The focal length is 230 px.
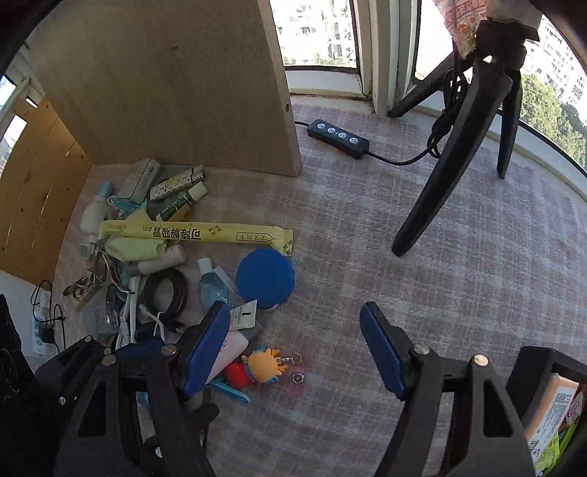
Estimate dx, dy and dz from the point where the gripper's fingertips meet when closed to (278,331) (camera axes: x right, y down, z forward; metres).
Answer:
(-0.014, 0.037, 0.050)

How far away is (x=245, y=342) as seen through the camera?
6.53 inches

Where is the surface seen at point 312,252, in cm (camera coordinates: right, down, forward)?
(1.5, 0.7, 19.2)

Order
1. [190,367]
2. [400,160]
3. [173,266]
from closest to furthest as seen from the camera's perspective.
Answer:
[190,367] → [400,160] → [173,266]

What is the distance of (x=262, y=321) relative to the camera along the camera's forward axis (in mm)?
184

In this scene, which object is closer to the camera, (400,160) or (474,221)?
(474,221)

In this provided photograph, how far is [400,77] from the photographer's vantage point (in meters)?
0.169

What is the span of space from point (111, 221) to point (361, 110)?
1.103ft

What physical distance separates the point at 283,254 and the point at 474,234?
0.596 ft

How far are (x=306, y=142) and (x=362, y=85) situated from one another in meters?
0.106

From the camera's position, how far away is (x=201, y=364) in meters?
0.073

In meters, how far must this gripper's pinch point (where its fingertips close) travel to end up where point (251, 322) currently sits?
0.053

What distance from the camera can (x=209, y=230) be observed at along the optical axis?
198 millimetres

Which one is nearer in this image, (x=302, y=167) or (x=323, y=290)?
(x=323, y=290)

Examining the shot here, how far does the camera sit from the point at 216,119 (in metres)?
0.175

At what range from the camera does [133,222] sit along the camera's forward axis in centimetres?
20.9

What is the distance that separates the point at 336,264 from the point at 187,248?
15.5cm

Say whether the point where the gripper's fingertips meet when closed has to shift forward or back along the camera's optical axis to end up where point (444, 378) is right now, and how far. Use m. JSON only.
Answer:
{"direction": "back", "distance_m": 0.073}

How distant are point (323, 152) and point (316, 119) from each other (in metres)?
0.053

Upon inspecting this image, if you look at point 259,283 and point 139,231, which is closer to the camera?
point 259,283

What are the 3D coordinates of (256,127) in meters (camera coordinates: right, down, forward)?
(-0.032, -0.100, 0.173)

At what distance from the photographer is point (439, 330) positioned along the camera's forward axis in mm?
148

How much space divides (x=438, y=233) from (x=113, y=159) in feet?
1.738

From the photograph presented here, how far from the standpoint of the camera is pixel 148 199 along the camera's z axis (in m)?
0.247

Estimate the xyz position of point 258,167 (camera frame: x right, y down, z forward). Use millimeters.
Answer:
(-37, -80, 223)

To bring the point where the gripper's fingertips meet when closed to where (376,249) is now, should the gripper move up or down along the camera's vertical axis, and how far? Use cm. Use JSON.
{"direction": "up", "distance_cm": 3.2}

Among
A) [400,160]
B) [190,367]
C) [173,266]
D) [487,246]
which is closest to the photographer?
[190,367]
